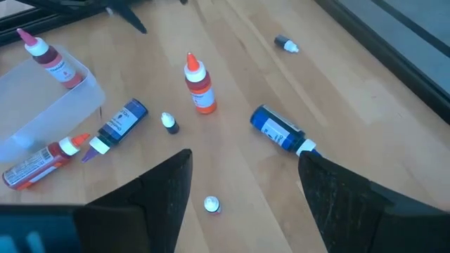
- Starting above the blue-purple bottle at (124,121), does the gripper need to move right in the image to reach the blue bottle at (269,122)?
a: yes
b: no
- a: yes
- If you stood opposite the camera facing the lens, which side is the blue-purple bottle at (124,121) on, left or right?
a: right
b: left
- a: right
